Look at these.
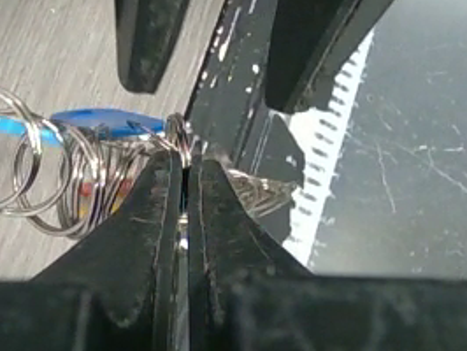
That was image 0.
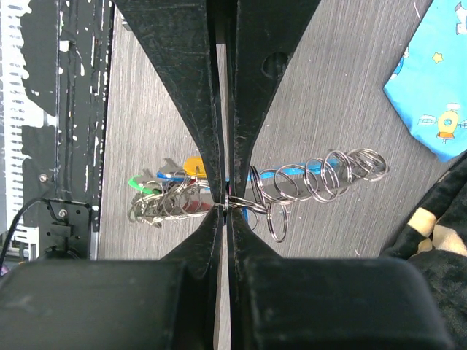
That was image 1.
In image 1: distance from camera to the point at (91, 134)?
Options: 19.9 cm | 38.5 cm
38.5 cm
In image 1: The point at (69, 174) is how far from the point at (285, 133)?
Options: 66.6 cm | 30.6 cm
30.6 cm
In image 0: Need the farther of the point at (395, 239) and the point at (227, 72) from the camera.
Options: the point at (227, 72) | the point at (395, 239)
the point at (395, 239)
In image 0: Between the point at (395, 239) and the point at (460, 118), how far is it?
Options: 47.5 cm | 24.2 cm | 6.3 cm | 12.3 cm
12.3 cm
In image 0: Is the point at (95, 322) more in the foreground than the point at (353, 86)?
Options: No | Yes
Yes
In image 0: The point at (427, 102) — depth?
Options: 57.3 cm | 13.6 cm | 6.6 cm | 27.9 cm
57.3 cm
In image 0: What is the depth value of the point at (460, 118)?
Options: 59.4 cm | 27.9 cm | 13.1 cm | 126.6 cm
59.4 cm
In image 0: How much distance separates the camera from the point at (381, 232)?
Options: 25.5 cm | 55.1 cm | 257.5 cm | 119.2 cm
55.1 cm
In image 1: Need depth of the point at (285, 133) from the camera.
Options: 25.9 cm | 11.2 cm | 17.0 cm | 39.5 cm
39.5 cm
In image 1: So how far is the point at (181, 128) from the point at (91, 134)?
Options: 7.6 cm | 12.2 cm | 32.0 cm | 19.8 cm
12.2 cm
